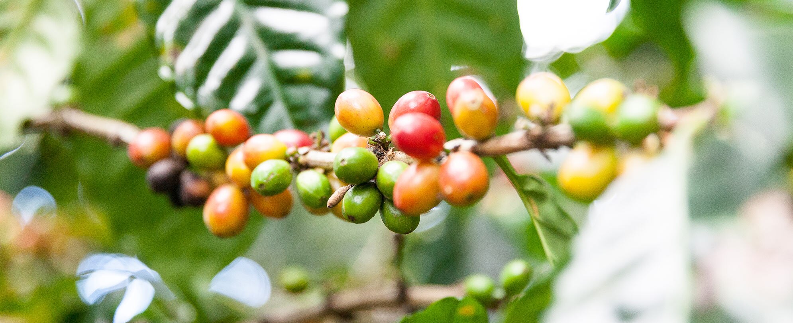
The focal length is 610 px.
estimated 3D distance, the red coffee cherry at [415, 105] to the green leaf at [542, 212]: 0.05 m
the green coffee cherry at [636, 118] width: 0.01 m
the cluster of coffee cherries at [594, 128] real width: 0.04 m
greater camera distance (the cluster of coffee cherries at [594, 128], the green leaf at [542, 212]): The green leaf
